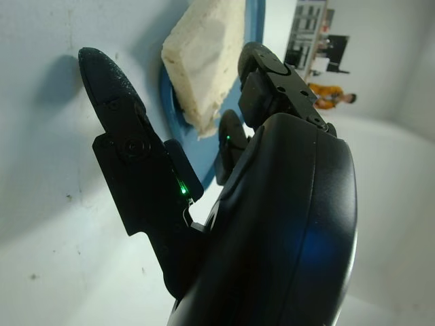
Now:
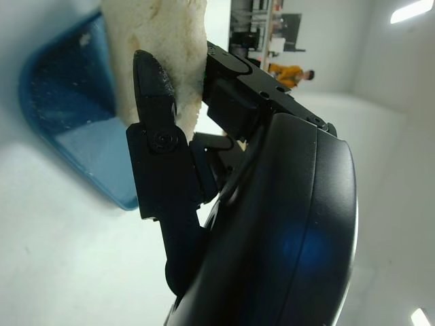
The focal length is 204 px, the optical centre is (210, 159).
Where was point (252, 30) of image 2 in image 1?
[295, 48]
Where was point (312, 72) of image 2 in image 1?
[354, 95]
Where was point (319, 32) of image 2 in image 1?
[365, 56]
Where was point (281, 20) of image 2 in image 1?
[327, 40]
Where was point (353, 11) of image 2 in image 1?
[405, 39]
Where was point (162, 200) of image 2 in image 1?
on the gripper
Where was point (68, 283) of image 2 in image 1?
hidden
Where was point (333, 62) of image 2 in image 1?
[378, 87]
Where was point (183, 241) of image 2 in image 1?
on the gripper
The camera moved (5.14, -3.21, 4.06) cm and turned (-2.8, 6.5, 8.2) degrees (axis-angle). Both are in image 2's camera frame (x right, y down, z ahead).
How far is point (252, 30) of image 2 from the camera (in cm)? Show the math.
Same point in image 1: (295, 48)
Lens distortion: small
Without the rotation = (295, 48) rotated by (2.8, -6.5, -8.2) degrees = (254, 30)
Disparity in x = 254 - 252 = 2 px, too small to triangulate
Depth: about 368.4 cm
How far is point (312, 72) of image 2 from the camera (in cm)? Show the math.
Same point in image 1: (354, 95)
Lens distortion: small
Without the rotation = (354, 95) rotated by (2.8, -6.5, -8.2) degrees = (314, 71)
Disparity in x = 314 - 312 = 2 px, too small to triangulate
Depth: about 400.3 cm
